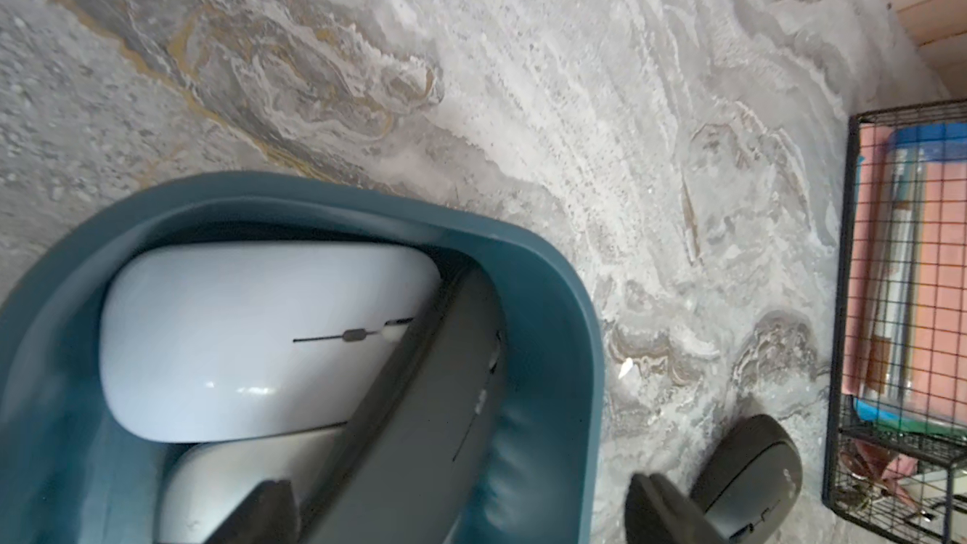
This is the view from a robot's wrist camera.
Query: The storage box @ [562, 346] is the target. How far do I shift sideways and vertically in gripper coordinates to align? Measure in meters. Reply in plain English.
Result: To center the storage box @ [562, 346] on the tool axis, the gripper moves 0.037 m right and 0.031 m down.
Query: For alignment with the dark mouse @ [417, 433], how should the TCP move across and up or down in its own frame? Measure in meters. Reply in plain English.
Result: The sideways and vertical offset from the gripper's axis to the dark mouse @ [417, 433] is 0.013 m left and 0.030 m down.
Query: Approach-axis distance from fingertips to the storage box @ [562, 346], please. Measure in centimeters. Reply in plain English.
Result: The fingertips would draw even with the storage box @ [562, 346] after a forward move of 7.5 cm.
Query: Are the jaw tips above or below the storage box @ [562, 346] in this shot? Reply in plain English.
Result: In the shot, the jaw tips are below the storage box @ [562, 346].
